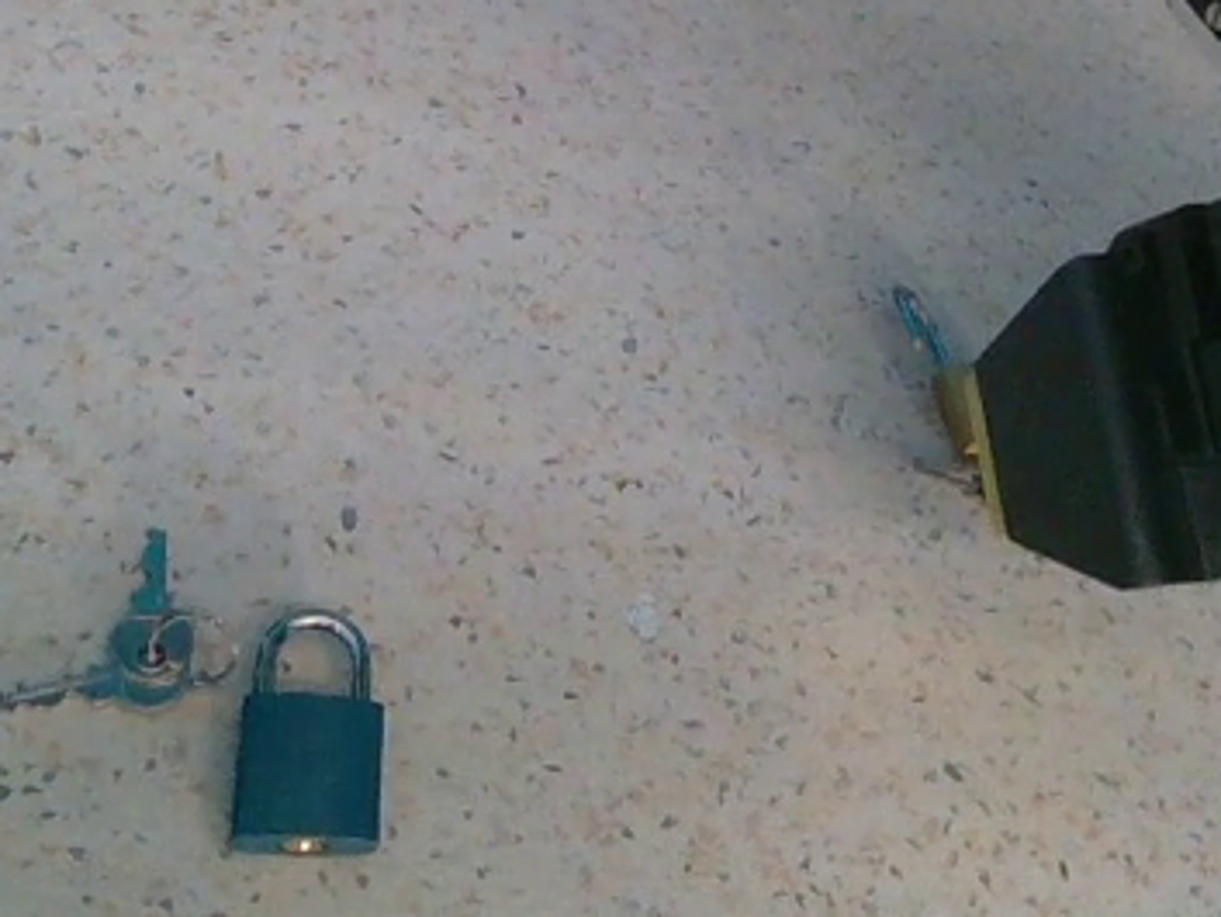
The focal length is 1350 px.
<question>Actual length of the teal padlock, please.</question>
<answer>4.3 cm</answer>
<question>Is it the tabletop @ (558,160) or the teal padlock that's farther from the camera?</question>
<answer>the tabletop</answer>
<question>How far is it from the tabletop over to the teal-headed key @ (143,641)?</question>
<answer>16.7 cm</answer>
